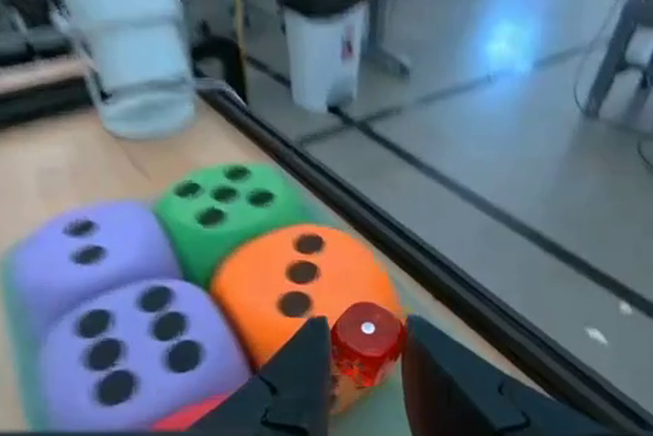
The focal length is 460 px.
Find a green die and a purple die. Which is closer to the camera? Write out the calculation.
Green die: pixel (233, 203), depth ≈ 27.0 cm
Purple die: pixel (141, 355), depth ≈ 19.6 cm
Depths: 19.6 < 27.0
Answer: purple die
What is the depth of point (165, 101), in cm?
50.9
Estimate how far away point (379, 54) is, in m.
2.706
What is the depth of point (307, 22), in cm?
200.5
